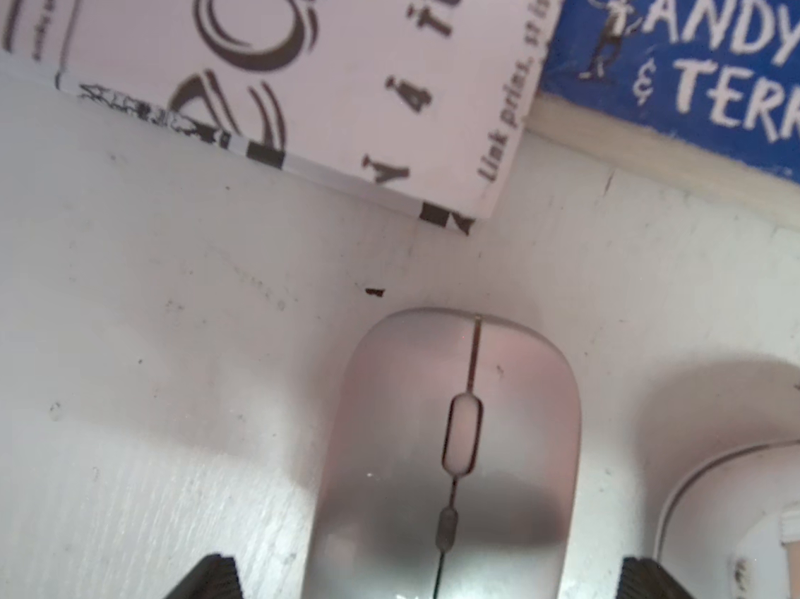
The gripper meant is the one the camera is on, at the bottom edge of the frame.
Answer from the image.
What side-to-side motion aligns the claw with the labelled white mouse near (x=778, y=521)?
right: 7 cm
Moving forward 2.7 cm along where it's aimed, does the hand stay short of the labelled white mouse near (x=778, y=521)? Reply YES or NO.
NO
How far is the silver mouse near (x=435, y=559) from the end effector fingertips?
1 cm
